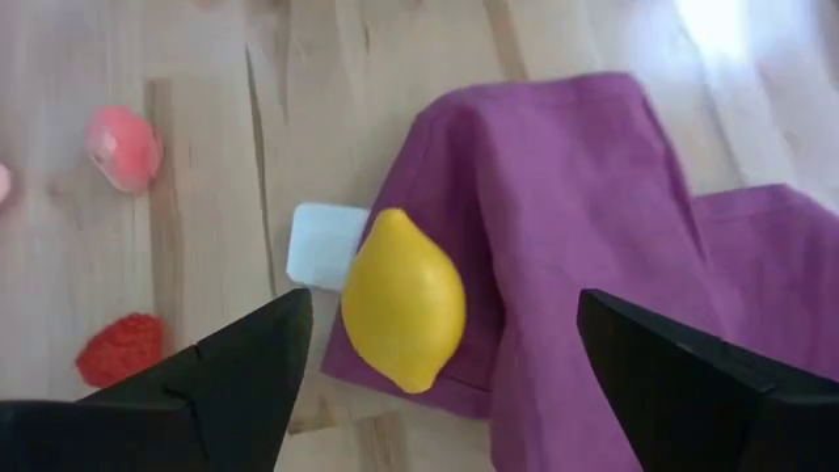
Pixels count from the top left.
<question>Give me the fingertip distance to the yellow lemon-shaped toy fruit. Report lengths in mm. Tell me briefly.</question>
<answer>Roughly 34 mm.</answer>
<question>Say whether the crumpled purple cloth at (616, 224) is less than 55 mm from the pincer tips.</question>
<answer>no</answer>
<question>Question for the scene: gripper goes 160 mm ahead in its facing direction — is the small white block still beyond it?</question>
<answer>no</answer>
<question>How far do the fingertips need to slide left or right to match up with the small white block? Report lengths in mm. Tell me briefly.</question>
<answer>50 mm left, approximately.</answer>
